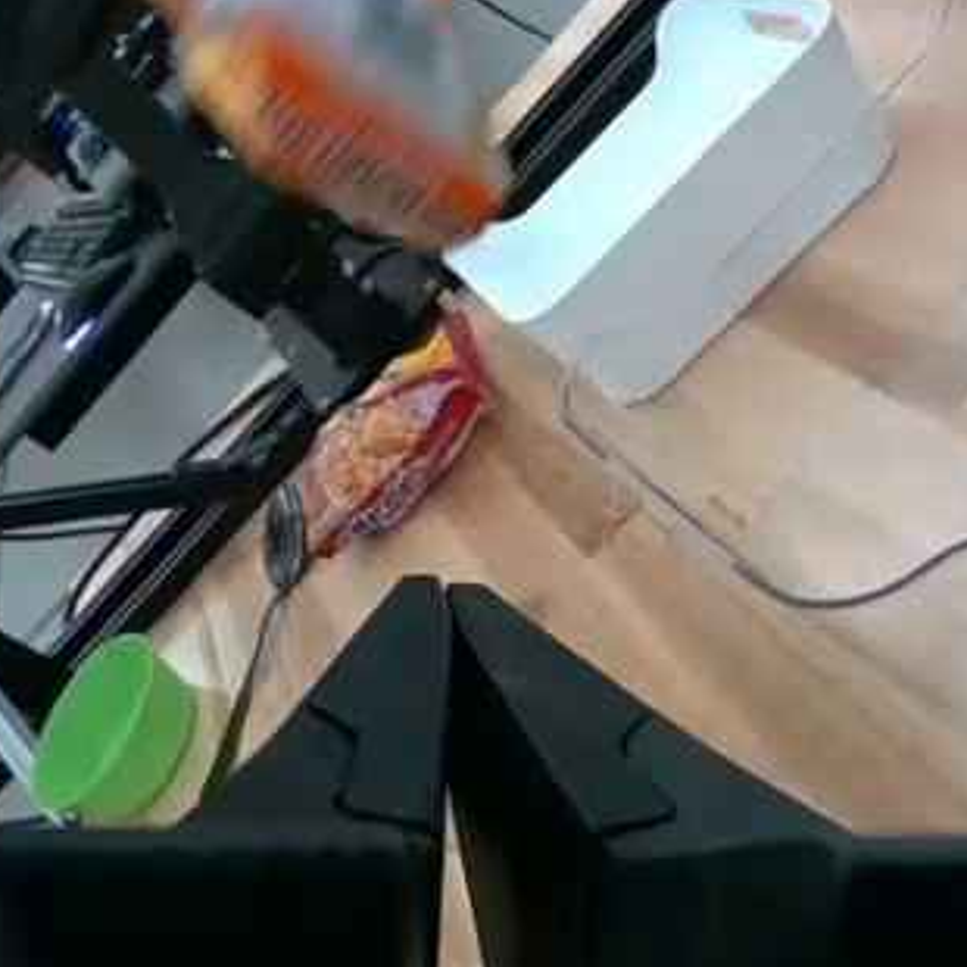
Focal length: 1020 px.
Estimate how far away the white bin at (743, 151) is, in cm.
42.3
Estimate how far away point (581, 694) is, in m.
0.076
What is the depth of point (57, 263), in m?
1.379
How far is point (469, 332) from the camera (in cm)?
64.2
